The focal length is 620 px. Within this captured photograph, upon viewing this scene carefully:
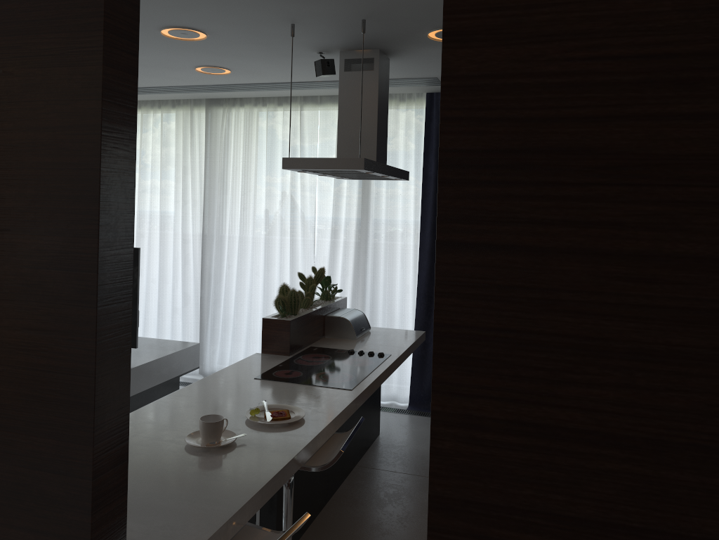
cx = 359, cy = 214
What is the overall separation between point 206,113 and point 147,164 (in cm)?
79

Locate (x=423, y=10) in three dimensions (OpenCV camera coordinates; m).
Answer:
(0.30, -0.96, 2.93)

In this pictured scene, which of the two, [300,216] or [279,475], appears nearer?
[279,475]

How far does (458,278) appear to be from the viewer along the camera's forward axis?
100cm

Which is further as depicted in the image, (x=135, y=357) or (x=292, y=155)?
(x=292, y=155)

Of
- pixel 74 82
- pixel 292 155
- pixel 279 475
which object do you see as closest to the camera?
pixel 74 82

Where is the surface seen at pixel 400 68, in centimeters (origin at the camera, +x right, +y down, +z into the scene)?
(28, -98, 415)

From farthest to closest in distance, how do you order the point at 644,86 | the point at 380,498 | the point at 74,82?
the point at 380,498, the point at 74,82, the point at 644,86

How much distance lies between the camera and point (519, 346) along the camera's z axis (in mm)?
969

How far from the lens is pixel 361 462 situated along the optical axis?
394 cm

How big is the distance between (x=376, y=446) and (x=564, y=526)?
11.3ft

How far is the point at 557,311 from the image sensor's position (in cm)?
95

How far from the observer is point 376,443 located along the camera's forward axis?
4262 mm

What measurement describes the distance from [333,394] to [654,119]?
2.21 metres

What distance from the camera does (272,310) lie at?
5480 millimetres

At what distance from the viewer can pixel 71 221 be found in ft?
3.99

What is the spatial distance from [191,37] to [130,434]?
2198 millimetres

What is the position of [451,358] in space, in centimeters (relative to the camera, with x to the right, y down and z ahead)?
(15, 23, 100)

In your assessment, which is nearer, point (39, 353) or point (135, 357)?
point (39, 353)

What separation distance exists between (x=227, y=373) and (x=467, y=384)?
7.69ft

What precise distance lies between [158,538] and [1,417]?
551 millimetres

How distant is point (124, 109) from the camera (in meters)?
1.26

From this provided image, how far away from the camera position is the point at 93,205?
1200 millimetres
